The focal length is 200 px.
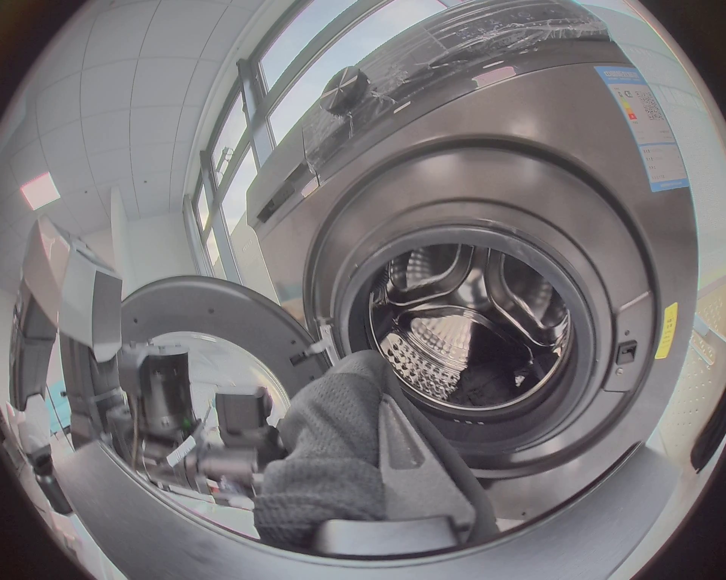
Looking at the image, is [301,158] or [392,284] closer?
[301,158]

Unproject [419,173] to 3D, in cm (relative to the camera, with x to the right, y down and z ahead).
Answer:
(5.1, -10.6, 16.0)

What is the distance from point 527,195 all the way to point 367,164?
0.492 ft

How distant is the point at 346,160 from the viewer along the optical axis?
0.189 meters

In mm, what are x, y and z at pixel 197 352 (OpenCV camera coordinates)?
(-237, 92, 222)

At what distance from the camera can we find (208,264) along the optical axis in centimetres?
277.4

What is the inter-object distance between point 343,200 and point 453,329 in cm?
44.0

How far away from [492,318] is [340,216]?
0.414 metres

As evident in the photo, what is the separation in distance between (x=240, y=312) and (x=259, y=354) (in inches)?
2.66

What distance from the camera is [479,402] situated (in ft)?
0.928

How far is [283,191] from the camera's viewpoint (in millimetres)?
257

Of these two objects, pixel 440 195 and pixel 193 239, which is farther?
pixel 193 239

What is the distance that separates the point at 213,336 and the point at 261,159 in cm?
145.8

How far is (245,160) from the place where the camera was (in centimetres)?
148.3

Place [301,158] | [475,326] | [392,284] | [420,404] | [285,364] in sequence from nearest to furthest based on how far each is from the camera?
[301,158], [285,364], [420,404], [475,326], [392,284]

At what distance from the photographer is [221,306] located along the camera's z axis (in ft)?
0.792

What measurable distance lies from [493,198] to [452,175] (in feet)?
0.130

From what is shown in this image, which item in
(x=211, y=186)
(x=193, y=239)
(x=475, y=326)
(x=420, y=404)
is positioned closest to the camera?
(x=420, y=404)

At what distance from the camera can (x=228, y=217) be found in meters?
2.025

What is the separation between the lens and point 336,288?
0.892 feet

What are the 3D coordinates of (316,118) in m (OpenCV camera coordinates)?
(-0.058, -0.212, 0.192)

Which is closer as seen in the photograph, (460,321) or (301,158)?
(301,158)

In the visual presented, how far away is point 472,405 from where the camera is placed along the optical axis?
0.929ft
